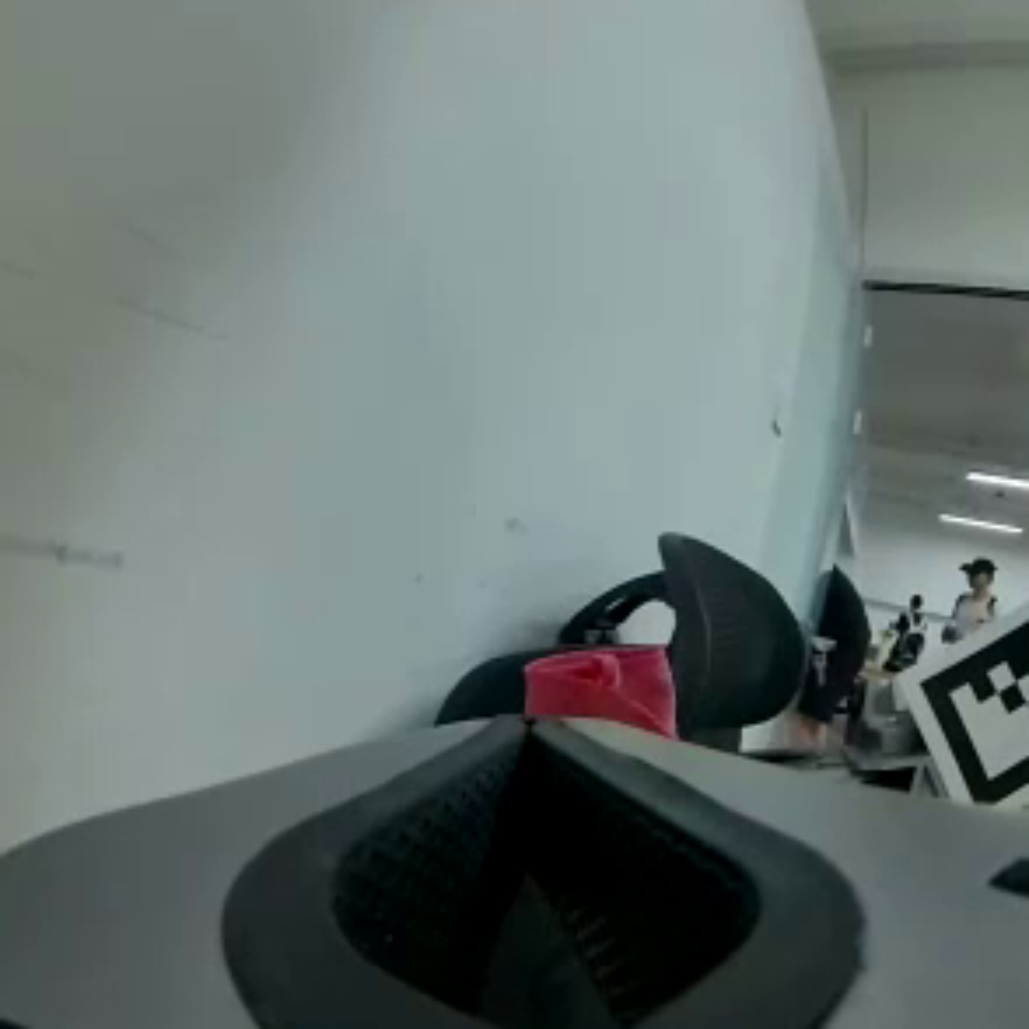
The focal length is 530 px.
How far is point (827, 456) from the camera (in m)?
1.443
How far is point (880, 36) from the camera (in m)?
1.660
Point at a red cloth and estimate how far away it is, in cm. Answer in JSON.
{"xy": [582, 684], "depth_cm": 22.6}
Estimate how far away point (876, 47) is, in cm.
172.8
